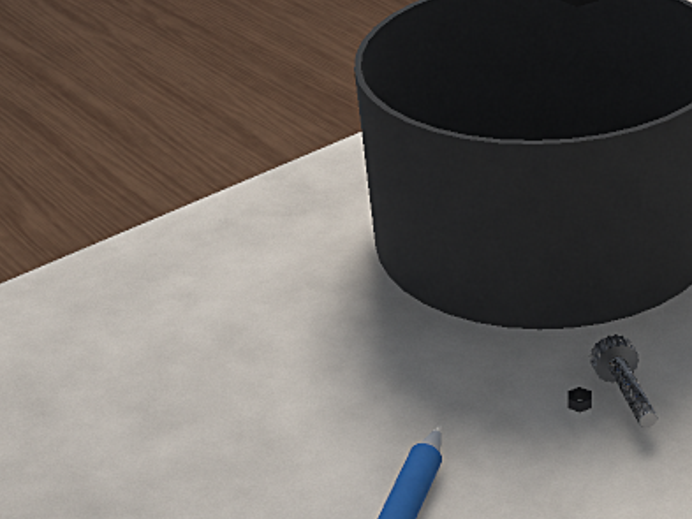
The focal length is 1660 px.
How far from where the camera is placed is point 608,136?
26.77 inches

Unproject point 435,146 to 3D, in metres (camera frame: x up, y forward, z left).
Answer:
(0.047, 0.699, -0.038)

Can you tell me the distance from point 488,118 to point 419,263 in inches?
5.46

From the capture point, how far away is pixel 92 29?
9.031 ft

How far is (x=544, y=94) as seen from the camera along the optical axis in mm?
850

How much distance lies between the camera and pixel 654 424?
0.67 metres

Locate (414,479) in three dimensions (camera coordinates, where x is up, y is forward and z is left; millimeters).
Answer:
(-84, 636, -26)

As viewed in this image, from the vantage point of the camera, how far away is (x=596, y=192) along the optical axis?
0.69 m

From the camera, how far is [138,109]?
2.49 meters

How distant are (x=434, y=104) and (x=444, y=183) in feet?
0.45

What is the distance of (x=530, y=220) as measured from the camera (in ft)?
2.30

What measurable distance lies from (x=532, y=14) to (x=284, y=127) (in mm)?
1593

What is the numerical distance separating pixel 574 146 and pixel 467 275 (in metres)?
0.08

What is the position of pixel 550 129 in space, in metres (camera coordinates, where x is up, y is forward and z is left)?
(0.067, 0.861, -0.106)

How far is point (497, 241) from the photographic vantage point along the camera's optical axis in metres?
0.71

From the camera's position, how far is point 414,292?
76.0cm
